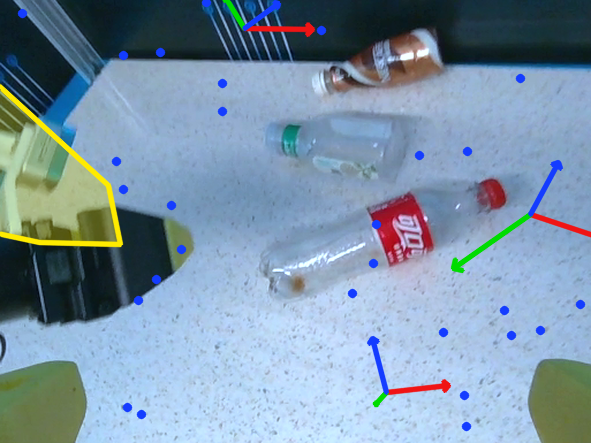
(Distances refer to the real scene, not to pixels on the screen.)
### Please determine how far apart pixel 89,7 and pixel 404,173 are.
608mm

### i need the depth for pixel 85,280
258mm

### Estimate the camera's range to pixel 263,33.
662mm

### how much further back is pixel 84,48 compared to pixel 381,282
380mm

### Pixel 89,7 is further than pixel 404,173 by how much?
236mm

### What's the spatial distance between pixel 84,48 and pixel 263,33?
387mm

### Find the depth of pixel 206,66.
729mm

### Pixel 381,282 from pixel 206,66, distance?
478mm

